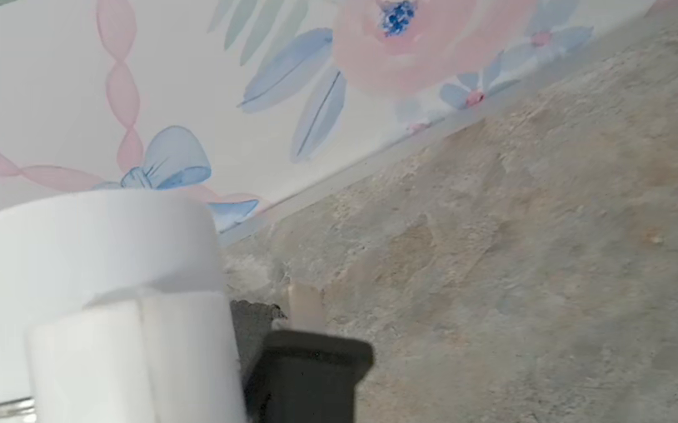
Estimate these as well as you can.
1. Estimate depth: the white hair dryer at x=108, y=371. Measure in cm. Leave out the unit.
6.7
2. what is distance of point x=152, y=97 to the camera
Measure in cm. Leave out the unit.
44.2
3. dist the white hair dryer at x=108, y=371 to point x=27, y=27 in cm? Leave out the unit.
40.4
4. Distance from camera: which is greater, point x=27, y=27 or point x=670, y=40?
point x=670, y=40
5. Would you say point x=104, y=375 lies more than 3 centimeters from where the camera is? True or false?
True
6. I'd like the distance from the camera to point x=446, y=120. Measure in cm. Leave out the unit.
50.9
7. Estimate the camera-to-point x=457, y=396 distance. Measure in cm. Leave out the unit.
37.5
